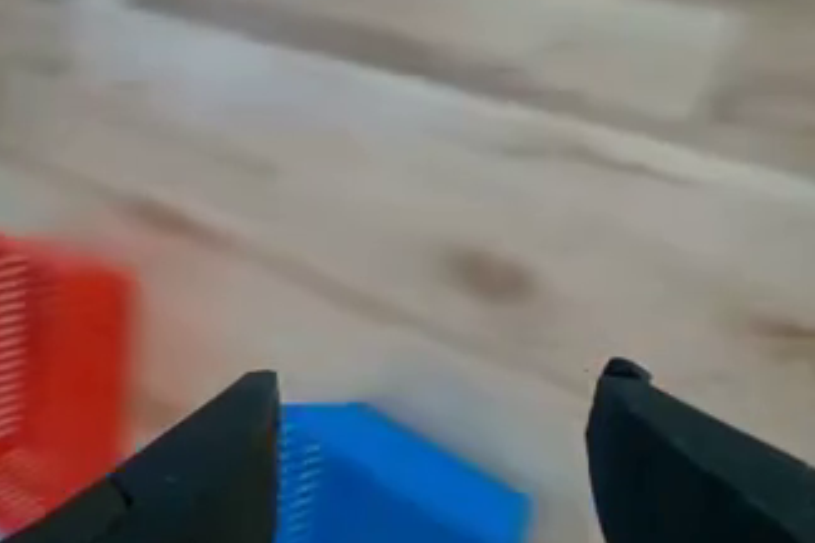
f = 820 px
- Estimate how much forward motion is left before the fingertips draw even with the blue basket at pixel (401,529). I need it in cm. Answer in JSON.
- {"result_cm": 19}
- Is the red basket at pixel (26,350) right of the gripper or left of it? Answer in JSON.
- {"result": "left"}
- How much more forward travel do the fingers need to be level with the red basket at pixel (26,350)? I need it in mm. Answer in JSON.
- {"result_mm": 316}
